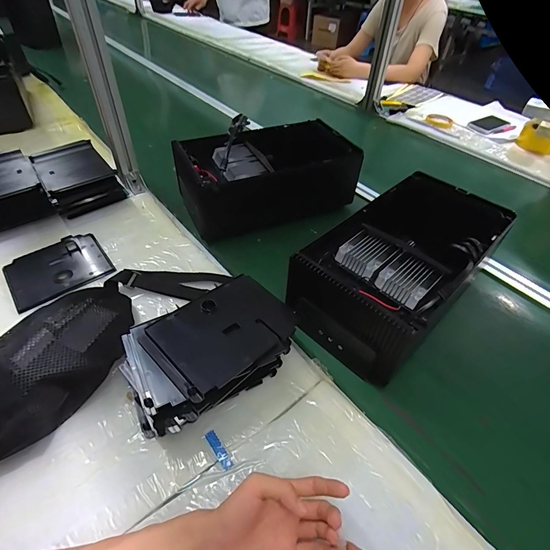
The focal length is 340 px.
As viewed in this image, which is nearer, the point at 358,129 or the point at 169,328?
the point at 169,328

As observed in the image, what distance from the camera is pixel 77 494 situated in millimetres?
379

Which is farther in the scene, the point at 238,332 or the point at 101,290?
the point at 101,290

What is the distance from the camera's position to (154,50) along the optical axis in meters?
2.26

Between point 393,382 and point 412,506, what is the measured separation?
21.5 cm

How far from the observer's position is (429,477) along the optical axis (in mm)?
409

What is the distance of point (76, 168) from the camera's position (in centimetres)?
74.2

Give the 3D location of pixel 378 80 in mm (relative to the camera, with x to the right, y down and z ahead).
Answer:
(354, -663, 1157)

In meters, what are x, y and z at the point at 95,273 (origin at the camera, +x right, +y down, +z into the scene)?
(-0.315, -0.003, 0.597)

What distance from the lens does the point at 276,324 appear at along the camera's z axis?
0.46 meters

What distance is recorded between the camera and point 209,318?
17.57 inches

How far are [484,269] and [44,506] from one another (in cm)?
74.7

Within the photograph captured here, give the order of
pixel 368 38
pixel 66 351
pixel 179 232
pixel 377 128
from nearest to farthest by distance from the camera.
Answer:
pixel 66 351
pixel 179 232
pixel 377 128
pixel 368 38

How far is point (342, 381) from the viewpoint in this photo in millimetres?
491

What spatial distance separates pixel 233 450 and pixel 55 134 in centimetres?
105.1

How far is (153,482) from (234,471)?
0.09 meters

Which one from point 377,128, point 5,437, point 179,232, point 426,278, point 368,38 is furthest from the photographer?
point 368,38

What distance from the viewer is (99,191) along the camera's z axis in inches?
28.23

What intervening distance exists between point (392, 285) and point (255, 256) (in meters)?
0.35

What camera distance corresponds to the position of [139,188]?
2.655ft

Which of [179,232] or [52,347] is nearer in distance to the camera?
[52,347]

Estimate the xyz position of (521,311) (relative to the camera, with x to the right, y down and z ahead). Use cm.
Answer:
(43.7, 6.5, 60.3)

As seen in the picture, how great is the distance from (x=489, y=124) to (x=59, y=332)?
1.35 metres
